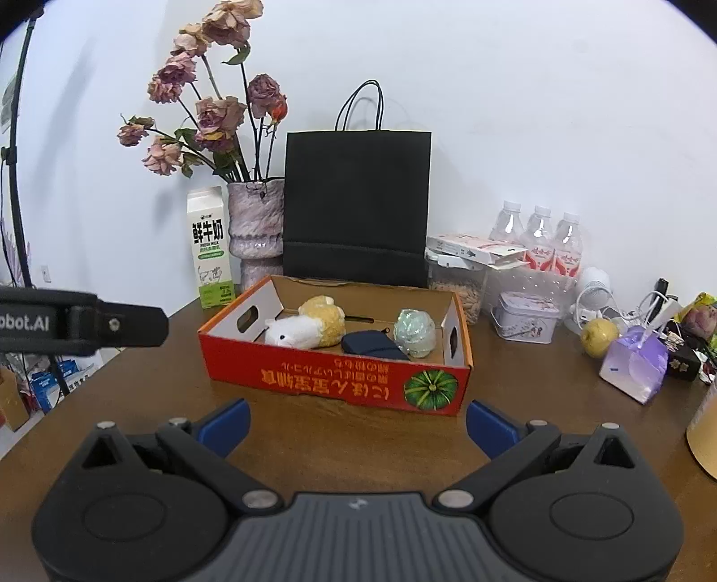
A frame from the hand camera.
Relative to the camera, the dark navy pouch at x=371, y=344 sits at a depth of 0.452 m.
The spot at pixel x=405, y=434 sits 0.343 m from the camera.
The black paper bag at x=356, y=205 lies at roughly 0.527 m from the camera.
